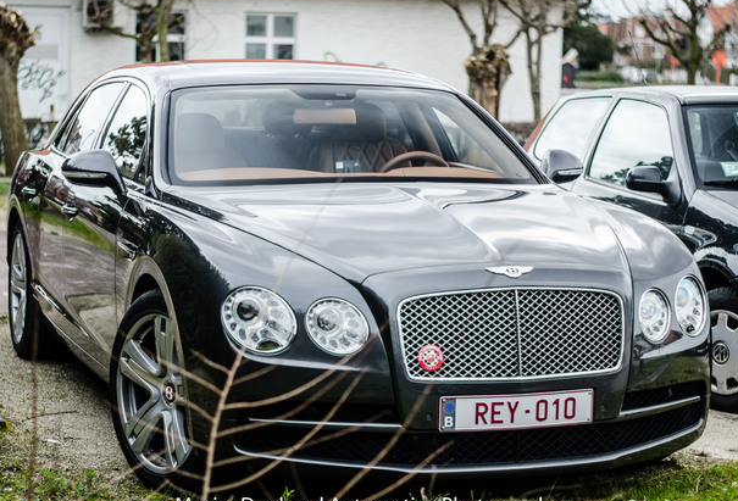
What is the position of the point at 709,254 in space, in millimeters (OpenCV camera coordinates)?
(1754, 19, 6186)

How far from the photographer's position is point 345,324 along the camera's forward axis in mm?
3862

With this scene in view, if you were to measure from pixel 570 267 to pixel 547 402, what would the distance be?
0.50 m

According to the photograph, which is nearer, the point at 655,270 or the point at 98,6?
the point at 655,270

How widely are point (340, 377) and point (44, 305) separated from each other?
296 centimetres

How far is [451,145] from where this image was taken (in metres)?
5.82

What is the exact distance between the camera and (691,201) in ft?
21.1

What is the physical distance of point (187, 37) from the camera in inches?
1019

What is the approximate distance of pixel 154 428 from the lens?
14.1ft

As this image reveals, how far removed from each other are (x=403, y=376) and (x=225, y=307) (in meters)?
0.62

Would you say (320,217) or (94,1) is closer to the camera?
(320,217)

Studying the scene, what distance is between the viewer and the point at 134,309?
14.6 feet

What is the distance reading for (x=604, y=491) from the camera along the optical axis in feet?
14.6

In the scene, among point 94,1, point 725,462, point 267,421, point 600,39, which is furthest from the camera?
point 600,39

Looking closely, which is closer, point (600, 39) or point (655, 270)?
point (655, 270)

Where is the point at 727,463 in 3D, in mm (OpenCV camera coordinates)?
(1473, 877, 4929)

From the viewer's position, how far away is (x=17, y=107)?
1919cm

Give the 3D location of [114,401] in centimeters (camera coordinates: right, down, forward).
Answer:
(-97, 58, 457)

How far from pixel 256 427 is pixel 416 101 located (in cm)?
247

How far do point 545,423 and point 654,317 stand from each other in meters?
0.66

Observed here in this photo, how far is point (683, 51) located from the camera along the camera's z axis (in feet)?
97.3

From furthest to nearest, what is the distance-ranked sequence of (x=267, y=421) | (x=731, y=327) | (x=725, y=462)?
(x=731, y=327) > (x=725, y=462) > (x=267, y=421)

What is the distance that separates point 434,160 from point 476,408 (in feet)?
6.59
